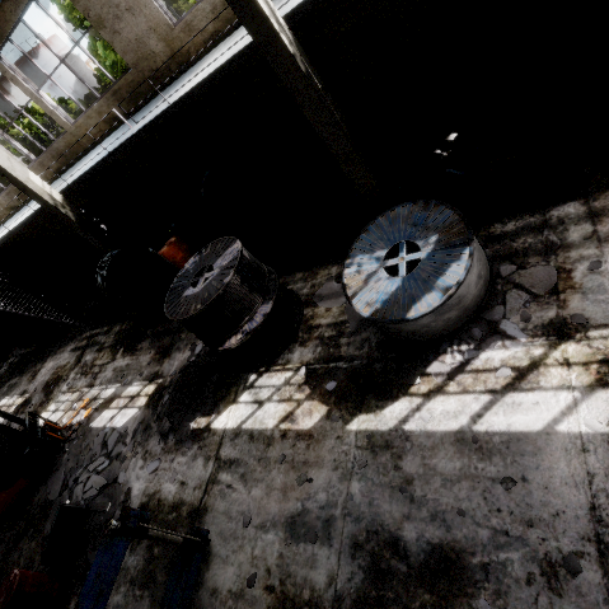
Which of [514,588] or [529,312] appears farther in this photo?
[529,312]

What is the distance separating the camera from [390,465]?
5.59 meters

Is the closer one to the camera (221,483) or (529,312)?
(529,312)

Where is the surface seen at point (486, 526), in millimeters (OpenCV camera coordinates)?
(1960, 2400, 4598)

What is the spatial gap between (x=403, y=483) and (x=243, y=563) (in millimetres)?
2683

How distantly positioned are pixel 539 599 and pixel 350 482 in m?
2.38

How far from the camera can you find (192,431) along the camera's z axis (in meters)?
8.38

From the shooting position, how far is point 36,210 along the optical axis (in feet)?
43.5

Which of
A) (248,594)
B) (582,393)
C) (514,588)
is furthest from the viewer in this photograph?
(248,594)

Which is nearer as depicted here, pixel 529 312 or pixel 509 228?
pixel 529 312

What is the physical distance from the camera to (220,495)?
7.01 meters

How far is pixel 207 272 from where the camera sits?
8505mm

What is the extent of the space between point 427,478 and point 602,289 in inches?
128

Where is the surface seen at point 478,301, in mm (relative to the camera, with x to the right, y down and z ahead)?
(2499, -49, 5957)

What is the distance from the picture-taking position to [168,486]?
25.8 feet

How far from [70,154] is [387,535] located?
15.5 m

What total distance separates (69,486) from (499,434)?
9.83 metres

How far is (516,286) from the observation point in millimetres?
5994

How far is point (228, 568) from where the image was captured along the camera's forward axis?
613cm

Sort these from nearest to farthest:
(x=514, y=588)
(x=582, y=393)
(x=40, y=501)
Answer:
(x=514, y=588)
(x=582, y=393)
(x=40, y=501)

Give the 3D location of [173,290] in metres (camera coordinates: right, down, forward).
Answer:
(-2.81, -0.31, 8.58)

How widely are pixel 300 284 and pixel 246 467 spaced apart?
3.95 metres

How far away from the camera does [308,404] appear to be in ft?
23.0
